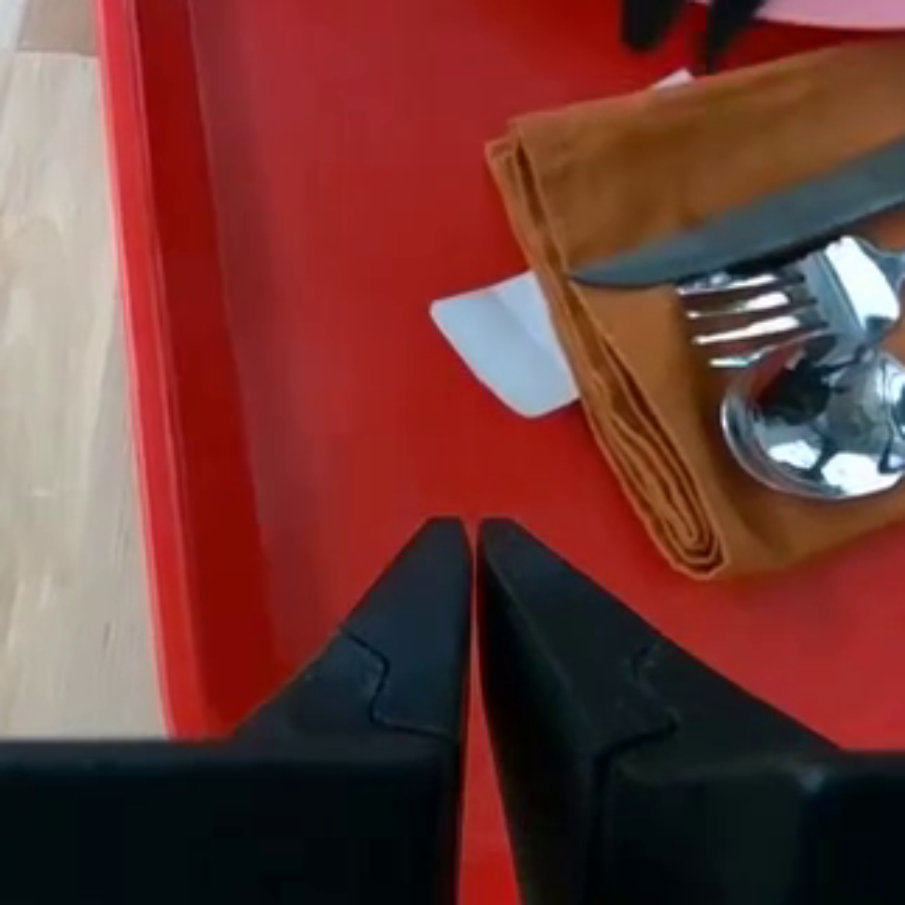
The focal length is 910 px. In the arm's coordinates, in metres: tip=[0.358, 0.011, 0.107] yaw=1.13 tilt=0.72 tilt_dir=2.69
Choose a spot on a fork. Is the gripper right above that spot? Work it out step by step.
Fork: pixel (897, 275)
Where the gripper would land: (444, 659)
Offset right in the image: about 0.115 m
Offset up in the image: about 0.091 m
Image right, in the arm's axes = (cos(yaw), sin(yaw)) = (cos(1.13), sin(1.13)) = (0.427, 0.904)
Image up, in the arm's axes = (-sin(yaw), cos(yaw)) = (-0.904, 0.427)
Move = offset right * image right + offset up * image up = 0.115 * (0.427, 0.904) + 0.091 * (-0.904, 0.427) = (-0.033, 0.143) m
New position = tip + move = (0.358, 0.011) + (-0.033, 0.143) = (0.325, 0.154) m
Distance to move = sqrt((-0.033)^2 + 0.143^2) = 0.147 m
Lined up (within 0.02 m)? 0.147 >= 0.02, so no
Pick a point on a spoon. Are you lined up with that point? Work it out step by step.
Spoon: pixel (847, 424)
Where the gripper would land: (444, 659)
Offset right in the image: about 0.095 m
Offset up in the image: about 0.050 m
Image right, in the arm's axes = (cos(yaw), sin(yaw)) = (cos(1.13), sin(1.13)) = (0.427, 0.904)
Image up, in the arm's axes = (-sin(yaw), cos(yaw)) = (-0.904, 0.427)
Move = offset right * image right + offset up * image up = 0.095 * (0.427, 0.904) + 0.050 * (-0.904, 0.427) = (-0.005, 0.107) m
New position = tip + move = (0.358, 0.011) + (-0.005, 0.107) = (0.353, 0.118) m
Distance to move = sqrt((-0.005)^2 + 0.107^2) = 0.107 m
Lined up (within 0.02 m)? 0.107 >= 0.02, so no
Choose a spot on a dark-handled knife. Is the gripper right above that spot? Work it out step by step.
Dark-handled knife: pixel (897, 172)
Where the gripper would land: (444, 659)
Offset right in the image: about 0.119 m
Offset up in the image: about 0.118 m
Image right, in the arm's axes = (cos(yaw), sin(yaw)) = (cos(1.13), sin(1.13)) = (0.427, 0.904)
Image up, in the arm's axes = (-sin(yaw), cos(yaw)) = (-0.904, 0.427)
Move = offset right * image right + offset up * image up = 0.119 * (0.427, 0.904) + 0.118 * (-0.904, 0.427) = (-0.056, 0.158) m
New position = tip + move = (0.358, 0.011) + (-0.056, 0.158) = (0.302, 0.169) m
Distance to move = sqrt((-0.056)^2 + 0.158^2) = 0.168 m
Lined up (within 0.02 m)? 0.168 >= 0.02, so no
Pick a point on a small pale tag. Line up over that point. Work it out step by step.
Small pale tag: pixel (508, 343)
Where the gripper would land: (444, 659)
Offset right in the image: about 0.017 m
Offset up in the image: about 0.074 m
Image right, in the arm's axes = (cos(yaw), sin(yaw)) = (cos(1.13), sin(1.13)) = (0.427, 0.904)
Image up, in the arm's axes = (-sin(yaw), cos(yaw)) = (-0.904, 0.427)
Move = offset right * image right + offset up * image up = 0.017 * (0.427, 0.904) + 0.074 * (-0.904, 0.427) = (-0.060, 0.047) m
New position = tip + move = (0.358, 0.011) + (-0.060, 0.047) = (0.298, 0.058) m
Distance to move = sqrt((-0.060)^2 + 0.047^2) = 0.076 m
Lined up before moving (within 0.02 m)? 0.076 >= 0.02, so no
